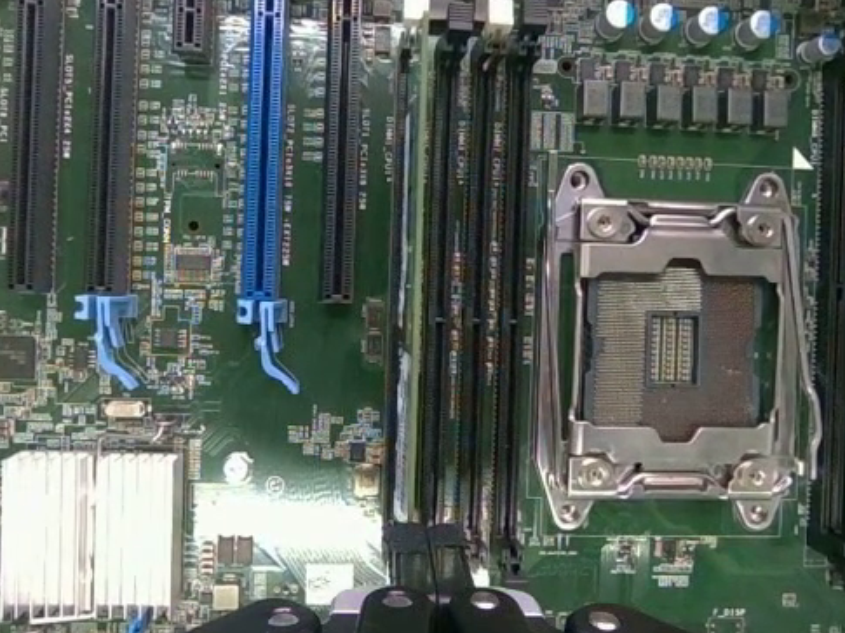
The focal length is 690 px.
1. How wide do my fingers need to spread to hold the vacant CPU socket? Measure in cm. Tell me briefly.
About 4.9 cm across.
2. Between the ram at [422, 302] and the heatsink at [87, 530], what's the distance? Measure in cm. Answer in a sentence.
The distance is about 10.8 cm.
